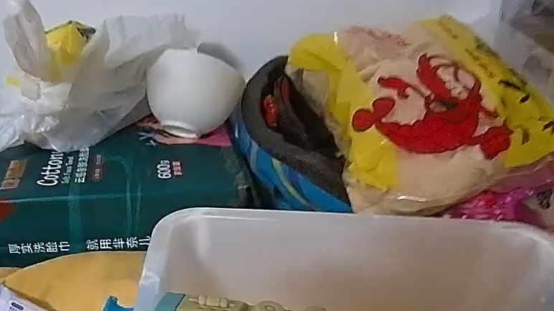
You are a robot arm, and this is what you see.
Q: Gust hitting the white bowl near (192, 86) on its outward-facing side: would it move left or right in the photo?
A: right
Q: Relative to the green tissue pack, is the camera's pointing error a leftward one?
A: no
